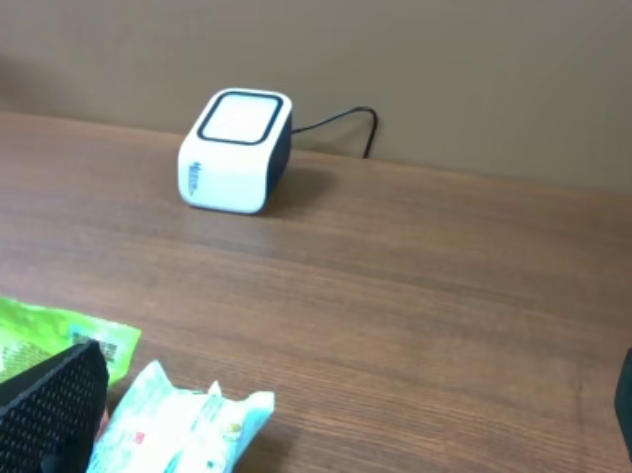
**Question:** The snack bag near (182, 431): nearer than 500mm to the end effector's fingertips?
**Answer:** yes

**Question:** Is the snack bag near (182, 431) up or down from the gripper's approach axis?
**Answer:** down

